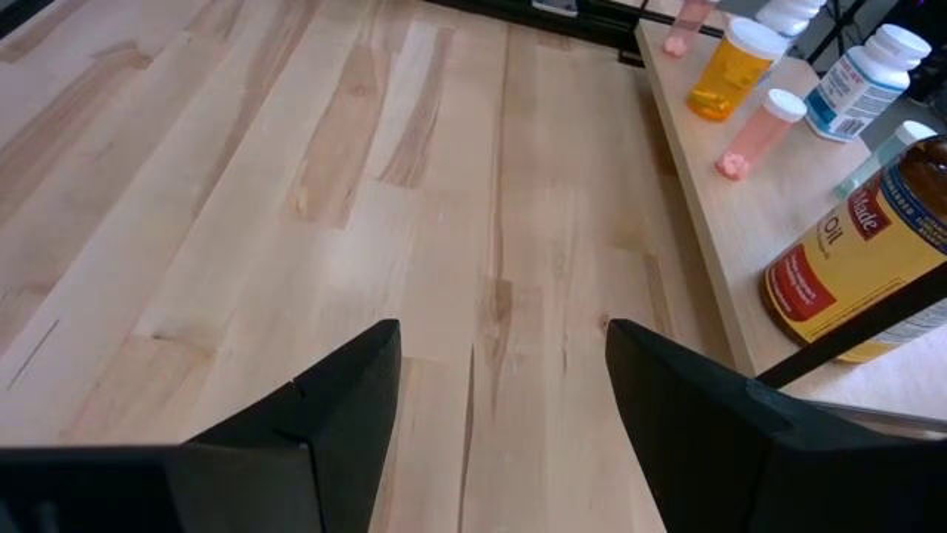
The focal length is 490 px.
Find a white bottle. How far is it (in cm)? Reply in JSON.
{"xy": [866, 80], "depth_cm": 37.7}
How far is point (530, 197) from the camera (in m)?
0.36
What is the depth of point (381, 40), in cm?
45.2
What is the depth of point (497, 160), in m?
0.38
